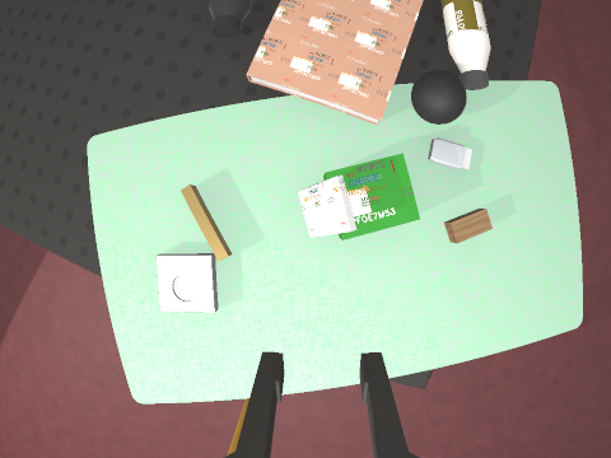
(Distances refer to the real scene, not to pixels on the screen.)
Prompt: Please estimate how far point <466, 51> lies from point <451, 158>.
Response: About 4.5 inches.

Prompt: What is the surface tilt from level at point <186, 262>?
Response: About 1°.

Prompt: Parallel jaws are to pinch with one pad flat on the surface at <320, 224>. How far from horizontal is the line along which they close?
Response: About 29°.

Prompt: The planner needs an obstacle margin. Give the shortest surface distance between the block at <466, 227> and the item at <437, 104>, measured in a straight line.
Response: About 3.8 inches.

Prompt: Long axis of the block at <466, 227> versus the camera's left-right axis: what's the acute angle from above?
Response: About 20°.

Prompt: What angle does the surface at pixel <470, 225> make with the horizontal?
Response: About 0°.

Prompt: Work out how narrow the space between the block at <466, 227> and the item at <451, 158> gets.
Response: About 1.7 inches.

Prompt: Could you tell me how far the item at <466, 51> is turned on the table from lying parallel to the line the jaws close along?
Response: About 86°.

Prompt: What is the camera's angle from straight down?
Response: About 2°.

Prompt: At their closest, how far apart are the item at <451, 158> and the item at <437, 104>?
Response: About 0.6 inches.

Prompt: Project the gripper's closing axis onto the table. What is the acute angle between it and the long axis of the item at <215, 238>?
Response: About 60°.

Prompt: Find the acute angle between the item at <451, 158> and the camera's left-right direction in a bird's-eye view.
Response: About 13°.

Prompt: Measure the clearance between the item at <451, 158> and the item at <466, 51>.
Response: About 2.4 inches.

